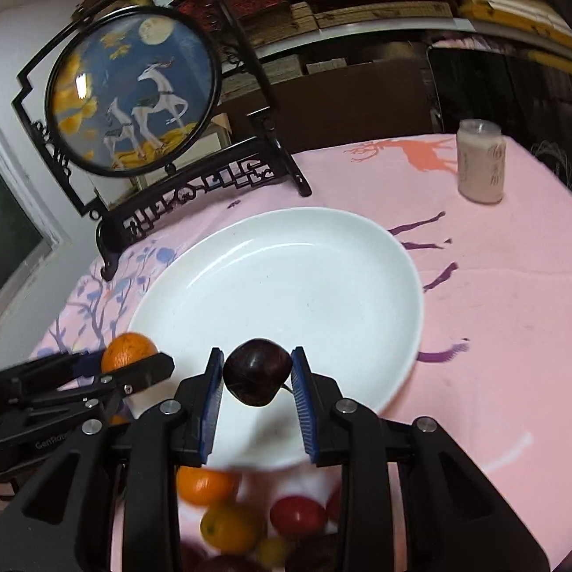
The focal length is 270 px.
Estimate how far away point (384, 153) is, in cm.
38.5
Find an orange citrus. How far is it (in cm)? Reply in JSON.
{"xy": [127, 348], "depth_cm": 16.2}
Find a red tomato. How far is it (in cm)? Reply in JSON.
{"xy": [296, 517], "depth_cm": 10.1}
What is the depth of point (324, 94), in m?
0.82
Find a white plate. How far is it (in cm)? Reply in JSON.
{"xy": [323, 280], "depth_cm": 23.6}
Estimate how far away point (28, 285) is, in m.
0.94
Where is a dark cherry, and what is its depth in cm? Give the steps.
Position in the image: (257, 368)
Opposite edges: (231, 353), (279, 387)
Span in pixels = √((279 − 231)² + (387 − 353)²) = 59 px
True span ≈ 2.5 cm
Depth = focal length × true span ÷ span in pixels = 270 × 2.5 ÷ 59 = 11.4 cm
